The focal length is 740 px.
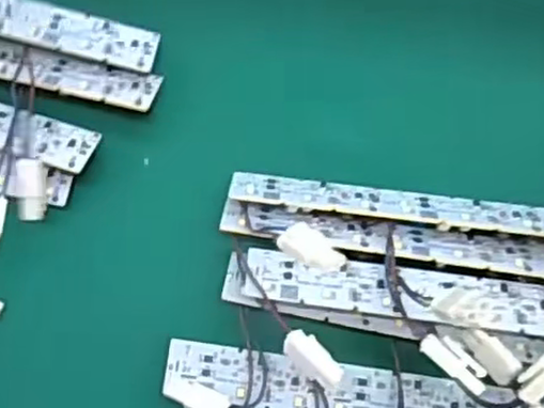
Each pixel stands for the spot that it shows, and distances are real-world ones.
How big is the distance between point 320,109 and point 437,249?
9.8 cm

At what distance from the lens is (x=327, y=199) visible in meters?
0.317

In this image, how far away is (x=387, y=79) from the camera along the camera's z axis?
14.70 inches

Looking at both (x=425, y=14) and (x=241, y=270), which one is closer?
(x=241, y=270)

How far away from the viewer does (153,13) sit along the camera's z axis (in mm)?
350

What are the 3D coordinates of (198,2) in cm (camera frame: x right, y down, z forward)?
(-3.6, -9.7, 35.6)

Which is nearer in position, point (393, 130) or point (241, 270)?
point (241, 270)

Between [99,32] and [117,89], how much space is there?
0.094 ft

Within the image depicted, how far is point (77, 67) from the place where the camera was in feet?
1.091

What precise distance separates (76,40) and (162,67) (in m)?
0.045

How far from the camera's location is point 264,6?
366 millimetres

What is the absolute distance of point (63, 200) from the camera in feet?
1.058

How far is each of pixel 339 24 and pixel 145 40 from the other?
0.318ft

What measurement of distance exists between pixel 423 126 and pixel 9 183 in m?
0.199

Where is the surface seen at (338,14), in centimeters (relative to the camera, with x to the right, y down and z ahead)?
(3.1, -9.2, 37.1)

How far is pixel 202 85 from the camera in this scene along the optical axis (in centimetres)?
35.8

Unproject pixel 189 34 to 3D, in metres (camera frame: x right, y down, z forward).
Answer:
(-0.040, -0.082, 0.357)

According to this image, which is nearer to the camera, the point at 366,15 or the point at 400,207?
the point at 400,207

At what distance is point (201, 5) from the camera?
1.171 ft

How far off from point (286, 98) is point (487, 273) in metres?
0.127

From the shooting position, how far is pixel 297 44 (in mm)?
370
